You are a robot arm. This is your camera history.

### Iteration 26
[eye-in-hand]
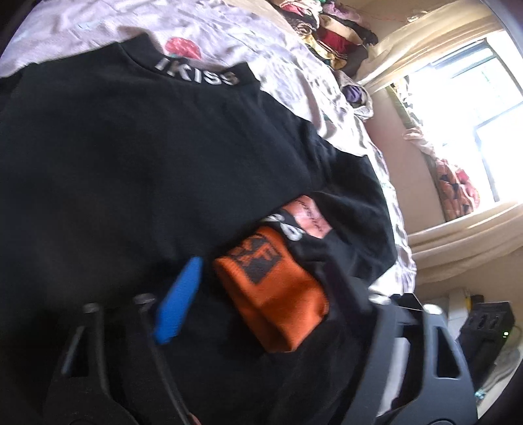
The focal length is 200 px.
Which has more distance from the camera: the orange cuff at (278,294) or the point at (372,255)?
the point at (372,255)


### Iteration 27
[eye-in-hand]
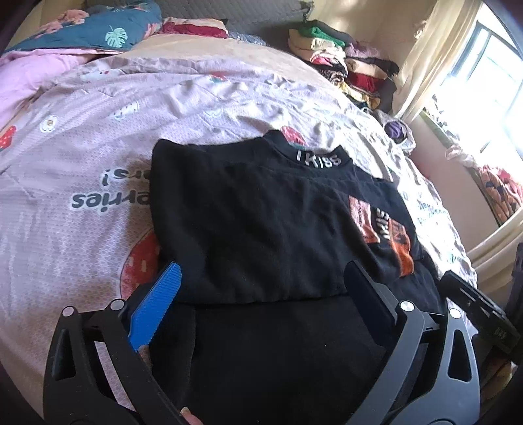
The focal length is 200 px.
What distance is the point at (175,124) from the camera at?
0.240 m

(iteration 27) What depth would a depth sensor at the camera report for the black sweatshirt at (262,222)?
0.168 m

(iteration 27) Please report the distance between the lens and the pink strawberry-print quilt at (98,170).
0.160 m

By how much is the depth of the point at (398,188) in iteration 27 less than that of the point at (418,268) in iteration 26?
0.686 m

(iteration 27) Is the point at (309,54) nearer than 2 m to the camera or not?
yep

